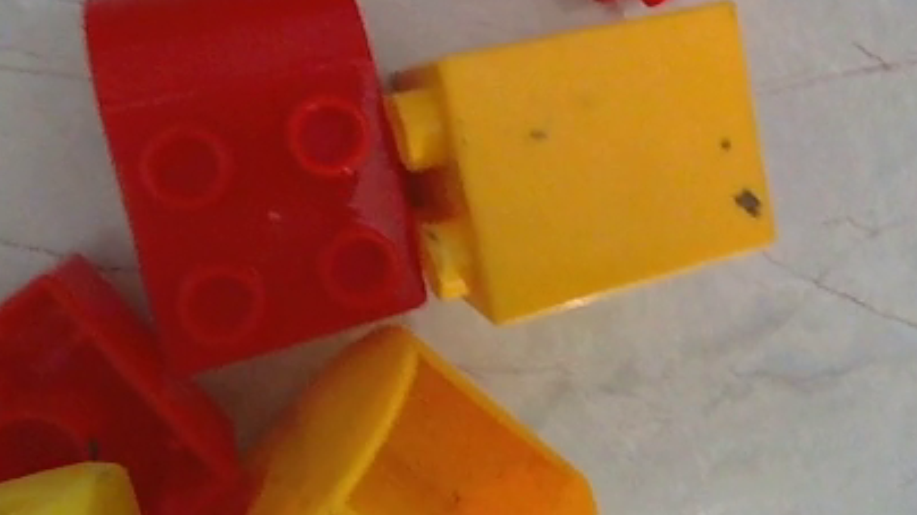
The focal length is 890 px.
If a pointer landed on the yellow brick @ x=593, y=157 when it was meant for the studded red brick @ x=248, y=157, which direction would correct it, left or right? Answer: left
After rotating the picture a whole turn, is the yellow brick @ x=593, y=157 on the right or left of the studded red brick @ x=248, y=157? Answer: right
